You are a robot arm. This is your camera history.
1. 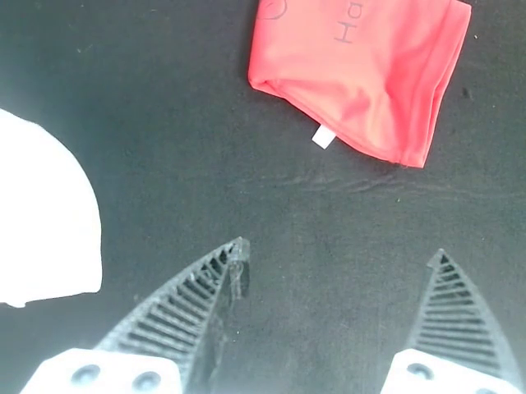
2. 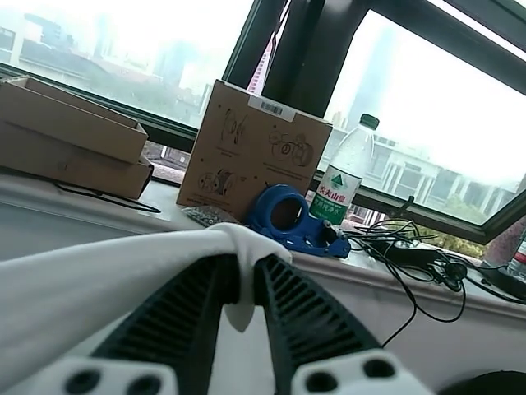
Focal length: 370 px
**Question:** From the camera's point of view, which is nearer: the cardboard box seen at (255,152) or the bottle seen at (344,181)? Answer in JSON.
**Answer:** {"value": "cardboard box"}

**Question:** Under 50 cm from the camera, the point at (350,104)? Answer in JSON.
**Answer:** {"value": false}

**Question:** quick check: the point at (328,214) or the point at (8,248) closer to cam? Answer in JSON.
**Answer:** {"value": "point at (8,248)"}

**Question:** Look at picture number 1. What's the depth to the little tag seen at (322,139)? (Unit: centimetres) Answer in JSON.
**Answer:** {"value_cm": 32.9}

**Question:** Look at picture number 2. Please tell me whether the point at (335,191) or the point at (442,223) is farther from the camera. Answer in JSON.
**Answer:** {"value": "point at (442,223)"}

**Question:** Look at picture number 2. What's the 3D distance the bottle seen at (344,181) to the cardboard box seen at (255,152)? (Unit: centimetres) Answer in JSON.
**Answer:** {"value_cm": 16.7}

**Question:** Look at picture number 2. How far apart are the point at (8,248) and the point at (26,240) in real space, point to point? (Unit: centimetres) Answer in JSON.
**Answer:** {"value_cm": 2.0}

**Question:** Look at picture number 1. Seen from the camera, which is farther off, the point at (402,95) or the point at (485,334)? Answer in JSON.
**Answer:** {"value": "point at (402,95)"}

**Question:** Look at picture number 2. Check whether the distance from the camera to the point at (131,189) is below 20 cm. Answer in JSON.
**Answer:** {"value": false}

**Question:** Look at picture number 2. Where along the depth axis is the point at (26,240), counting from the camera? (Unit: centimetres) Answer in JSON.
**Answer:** {"value_cm": 41.3}

